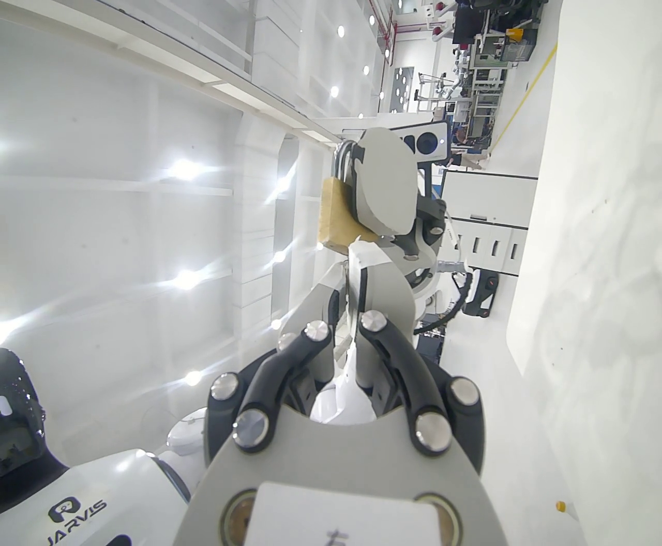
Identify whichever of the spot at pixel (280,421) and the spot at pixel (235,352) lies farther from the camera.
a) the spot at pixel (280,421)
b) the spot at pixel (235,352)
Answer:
b
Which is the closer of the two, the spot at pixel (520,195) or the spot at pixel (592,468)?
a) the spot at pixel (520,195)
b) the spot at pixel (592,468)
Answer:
b
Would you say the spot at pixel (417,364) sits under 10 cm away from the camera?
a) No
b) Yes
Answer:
b
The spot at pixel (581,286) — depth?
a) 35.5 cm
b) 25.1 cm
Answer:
b
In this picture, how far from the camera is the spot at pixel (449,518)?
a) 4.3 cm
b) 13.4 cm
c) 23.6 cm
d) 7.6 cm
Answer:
a
